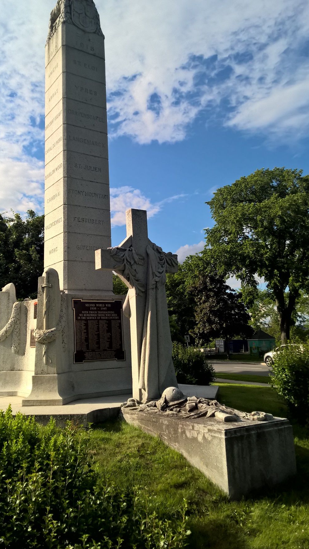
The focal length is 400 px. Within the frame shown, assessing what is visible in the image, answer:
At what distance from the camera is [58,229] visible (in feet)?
36.2

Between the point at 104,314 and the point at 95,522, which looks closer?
the point at 95,522

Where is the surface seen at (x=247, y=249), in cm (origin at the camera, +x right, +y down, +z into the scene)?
(563, -150, 2406)

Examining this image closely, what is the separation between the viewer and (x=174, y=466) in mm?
5181

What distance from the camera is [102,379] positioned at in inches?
385

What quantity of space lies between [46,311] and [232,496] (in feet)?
19.0

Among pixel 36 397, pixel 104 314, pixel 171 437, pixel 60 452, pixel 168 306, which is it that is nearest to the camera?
pixel 60 452

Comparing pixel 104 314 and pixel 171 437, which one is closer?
pixel 171 437

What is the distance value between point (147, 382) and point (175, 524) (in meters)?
3.33

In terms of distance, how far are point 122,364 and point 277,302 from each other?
17946 millimetres

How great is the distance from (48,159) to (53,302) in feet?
17.0

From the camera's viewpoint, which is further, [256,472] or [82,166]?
[82,166]

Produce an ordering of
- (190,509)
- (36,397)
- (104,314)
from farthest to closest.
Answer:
(104,314), (36,397), (190,509)

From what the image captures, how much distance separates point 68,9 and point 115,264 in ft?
31.5

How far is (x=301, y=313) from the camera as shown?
35.0m

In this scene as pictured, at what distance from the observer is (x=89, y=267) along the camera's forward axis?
10890 millimetres

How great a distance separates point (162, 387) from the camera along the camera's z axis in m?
7.31

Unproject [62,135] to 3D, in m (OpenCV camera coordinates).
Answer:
(-2.65, -3.99, 11.30)

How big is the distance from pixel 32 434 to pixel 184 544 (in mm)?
1872

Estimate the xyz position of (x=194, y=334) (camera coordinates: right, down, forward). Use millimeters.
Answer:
(3575, 5371, 35318)

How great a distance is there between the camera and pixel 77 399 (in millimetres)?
9194

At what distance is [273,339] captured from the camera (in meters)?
48.9

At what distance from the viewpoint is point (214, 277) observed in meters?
34.7
